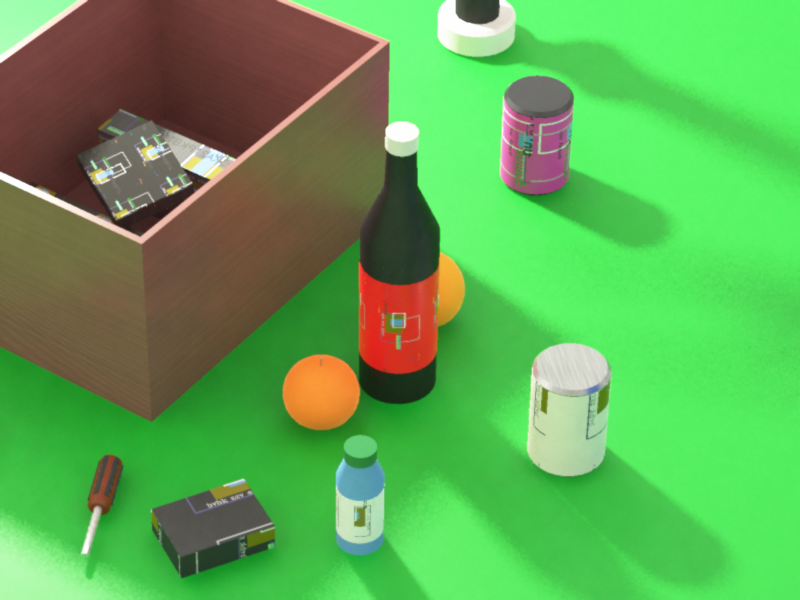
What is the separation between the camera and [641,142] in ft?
10.04

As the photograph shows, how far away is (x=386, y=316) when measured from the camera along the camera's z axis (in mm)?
2658

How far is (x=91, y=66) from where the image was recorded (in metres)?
2.92

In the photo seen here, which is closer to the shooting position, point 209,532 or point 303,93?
point 209,532

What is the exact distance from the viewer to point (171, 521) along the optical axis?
2.56 meters

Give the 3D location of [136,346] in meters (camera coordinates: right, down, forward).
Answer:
(-0.249, 0.044, 2.651)

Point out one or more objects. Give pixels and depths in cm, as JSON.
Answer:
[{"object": "bottle", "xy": [360, 497], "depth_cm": 252.2}]

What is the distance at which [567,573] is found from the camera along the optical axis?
2.55 meters

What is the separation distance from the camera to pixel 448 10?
319.1 cm

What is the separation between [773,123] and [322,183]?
570mm

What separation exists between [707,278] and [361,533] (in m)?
0.54

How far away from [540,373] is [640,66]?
678 mm

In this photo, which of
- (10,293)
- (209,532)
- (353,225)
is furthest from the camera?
(353,225)

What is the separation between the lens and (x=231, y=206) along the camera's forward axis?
8.773 ft

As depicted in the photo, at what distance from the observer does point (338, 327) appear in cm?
281.5

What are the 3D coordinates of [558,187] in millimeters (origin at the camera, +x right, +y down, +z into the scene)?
(169, -120, 2985)

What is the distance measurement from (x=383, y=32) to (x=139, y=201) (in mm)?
524
